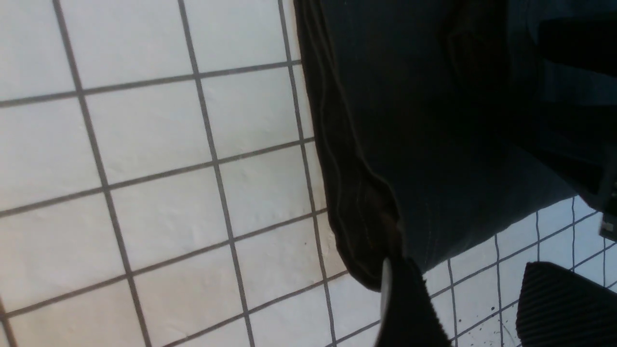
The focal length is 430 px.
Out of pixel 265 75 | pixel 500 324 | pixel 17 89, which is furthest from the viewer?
pixel 500 324

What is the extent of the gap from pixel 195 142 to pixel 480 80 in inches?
6.18

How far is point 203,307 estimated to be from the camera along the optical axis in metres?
0.21

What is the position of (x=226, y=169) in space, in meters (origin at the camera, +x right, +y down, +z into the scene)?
(-0.039, -0.004, 0.202)

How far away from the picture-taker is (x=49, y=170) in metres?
0.17

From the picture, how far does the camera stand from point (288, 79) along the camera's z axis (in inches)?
8.30

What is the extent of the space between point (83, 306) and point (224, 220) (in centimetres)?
6.7

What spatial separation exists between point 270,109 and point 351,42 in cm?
5.2

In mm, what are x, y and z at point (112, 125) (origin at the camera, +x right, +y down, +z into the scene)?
(-79, -22, 175)

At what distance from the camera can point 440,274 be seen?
286 mm

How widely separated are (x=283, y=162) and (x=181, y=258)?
0.07 metres

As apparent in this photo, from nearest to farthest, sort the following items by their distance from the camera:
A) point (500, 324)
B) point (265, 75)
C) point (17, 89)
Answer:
point (17, 89) → point (265, 75) → point (500, 324)

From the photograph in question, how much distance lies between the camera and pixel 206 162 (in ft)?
0.64

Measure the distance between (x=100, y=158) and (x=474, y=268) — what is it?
0.804 feet

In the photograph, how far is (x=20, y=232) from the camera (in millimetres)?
165

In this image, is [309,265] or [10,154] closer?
[10,154]

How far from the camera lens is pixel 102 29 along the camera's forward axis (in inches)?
6.63

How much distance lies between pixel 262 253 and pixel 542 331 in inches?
5.40

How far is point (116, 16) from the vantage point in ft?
0.56

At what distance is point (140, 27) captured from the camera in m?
0.17

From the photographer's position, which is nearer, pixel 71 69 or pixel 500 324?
pixel 71 69

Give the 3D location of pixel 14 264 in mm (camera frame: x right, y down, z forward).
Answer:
(-112, 33, 165)
